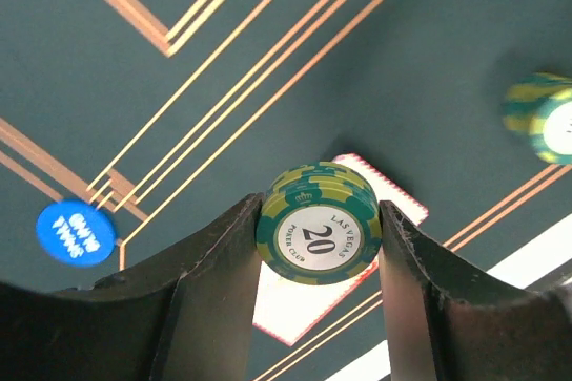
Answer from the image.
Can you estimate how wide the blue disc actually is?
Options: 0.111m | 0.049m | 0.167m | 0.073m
0.049m

